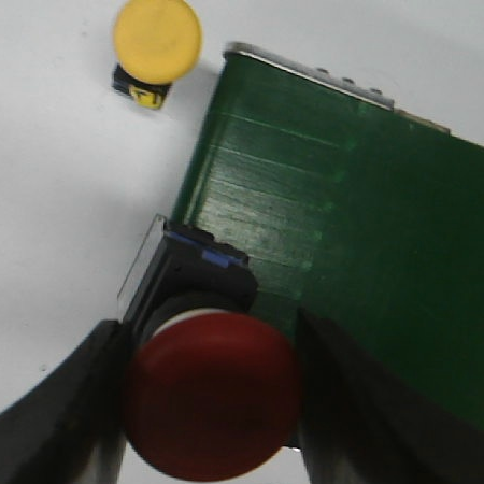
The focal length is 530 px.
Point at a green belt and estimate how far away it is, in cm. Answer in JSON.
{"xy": [383, 269], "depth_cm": 25.4}
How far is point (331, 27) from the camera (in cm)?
31.0
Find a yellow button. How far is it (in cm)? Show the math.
Pixel: (155, 43)
Edges: (115, 54), (199, 54)
Size in the image = 199 − 115 = 84 px
Actual size ≈ 3.5 cm
Distance = focal length × actual size / size in the image = 530 × 3.5 / 84 = 22.1 cm
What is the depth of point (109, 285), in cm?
30.1
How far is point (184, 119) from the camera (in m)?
0.301
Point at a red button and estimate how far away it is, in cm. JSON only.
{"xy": [213, 396], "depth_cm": 10.4}
